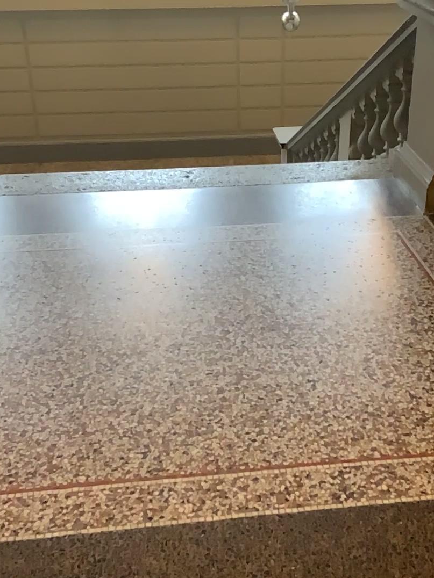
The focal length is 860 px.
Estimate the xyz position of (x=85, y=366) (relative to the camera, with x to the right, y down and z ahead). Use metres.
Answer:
(-0.43, 0.25, 2.80)

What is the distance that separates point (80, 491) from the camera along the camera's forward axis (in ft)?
7.33

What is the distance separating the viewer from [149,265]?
11.5ft

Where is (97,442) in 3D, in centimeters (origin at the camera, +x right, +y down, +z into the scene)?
(-34, 43, 242)

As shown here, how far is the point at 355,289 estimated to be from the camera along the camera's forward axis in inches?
129

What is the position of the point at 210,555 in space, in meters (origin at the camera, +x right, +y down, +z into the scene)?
(-0.02, 0.63, 2.01)

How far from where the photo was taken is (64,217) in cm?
405

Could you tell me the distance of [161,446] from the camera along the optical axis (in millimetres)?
2397

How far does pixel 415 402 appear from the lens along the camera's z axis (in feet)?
8.42

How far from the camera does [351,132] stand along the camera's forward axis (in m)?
4.81

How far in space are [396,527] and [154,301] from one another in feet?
4.70

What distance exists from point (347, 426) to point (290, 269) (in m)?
1.10

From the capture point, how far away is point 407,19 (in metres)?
4.05

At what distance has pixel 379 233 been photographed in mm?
3770
